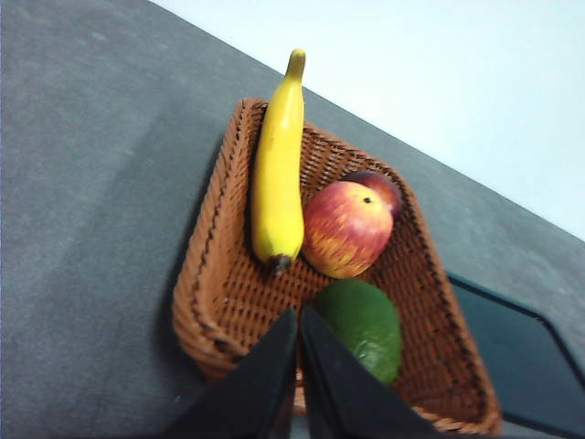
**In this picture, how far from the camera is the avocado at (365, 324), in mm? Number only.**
234

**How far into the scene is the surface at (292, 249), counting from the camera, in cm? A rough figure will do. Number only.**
28

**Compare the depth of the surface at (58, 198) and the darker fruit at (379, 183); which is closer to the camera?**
surface at (58, 198)

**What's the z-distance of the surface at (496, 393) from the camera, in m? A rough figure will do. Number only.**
0.35

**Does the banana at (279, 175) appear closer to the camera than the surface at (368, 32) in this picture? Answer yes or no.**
yes

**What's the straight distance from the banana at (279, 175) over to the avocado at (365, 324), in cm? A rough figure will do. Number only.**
14

